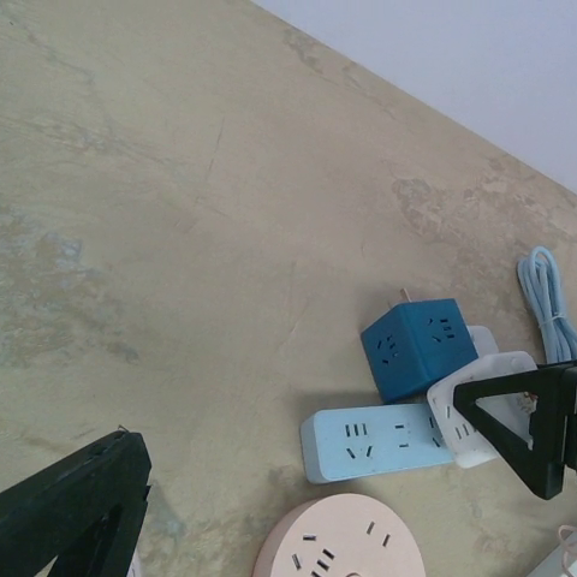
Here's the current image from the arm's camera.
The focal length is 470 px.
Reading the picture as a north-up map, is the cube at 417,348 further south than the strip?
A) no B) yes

A)

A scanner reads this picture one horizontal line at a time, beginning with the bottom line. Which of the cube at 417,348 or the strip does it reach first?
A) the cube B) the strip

B)

